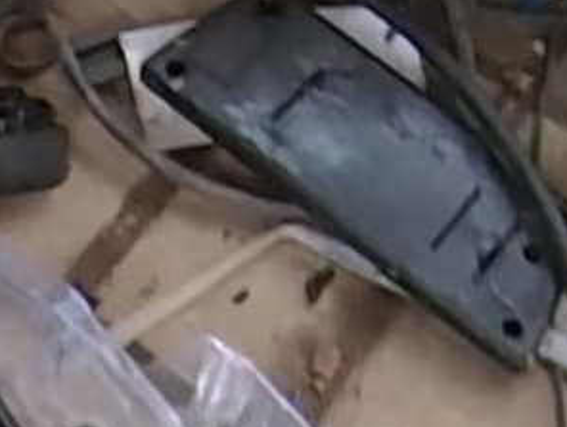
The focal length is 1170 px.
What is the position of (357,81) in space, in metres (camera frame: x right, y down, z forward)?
(0.030, -0.054, 0.477)

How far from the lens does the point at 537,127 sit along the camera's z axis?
50.6cm

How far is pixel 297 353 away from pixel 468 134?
111 millimetres

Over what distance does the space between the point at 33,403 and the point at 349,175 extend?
14.7 cm

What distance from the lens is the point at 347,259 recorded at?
463 mm

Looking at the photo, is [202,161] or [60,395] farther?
[202,161]

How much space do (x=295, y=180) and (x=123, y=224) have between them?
7.1 centimetres

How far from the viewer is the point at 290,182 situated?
46.3 centimetres

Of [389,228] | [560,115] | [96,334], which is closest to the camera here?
[96,334]

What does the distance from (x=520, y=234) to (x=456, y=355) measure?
5.3cm

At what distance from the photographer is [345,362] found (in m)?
0.45

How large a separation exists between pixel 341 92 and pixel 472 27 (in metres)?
0.08

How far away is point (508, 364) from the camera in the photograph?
441mm

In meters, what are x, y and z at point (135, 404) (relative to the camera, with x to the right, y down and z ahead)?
(-0.050, 0.064, 0.393)

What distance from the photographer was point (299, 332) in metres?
0.45

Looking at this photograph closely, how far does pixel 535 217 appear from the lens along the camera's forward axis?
45.6 cm

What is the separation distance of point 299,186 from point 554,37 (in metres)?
0.15

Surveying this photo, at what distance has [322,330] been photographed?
45.5cm

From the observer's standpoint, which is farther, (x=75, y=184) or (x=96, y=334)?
(x=75, y=184)

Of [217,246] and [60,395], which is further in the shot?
[217,246]

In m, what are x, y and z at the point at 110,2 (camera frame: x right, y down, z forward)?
(-0.077, -0.093, 0.517)

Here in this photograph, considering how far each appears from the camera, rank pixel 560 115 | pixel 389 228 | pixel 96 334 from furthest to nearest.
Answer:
pixel 560 115 → pixel 389 228 → pixel 96 334

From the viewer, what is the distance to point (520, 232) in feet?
1.49
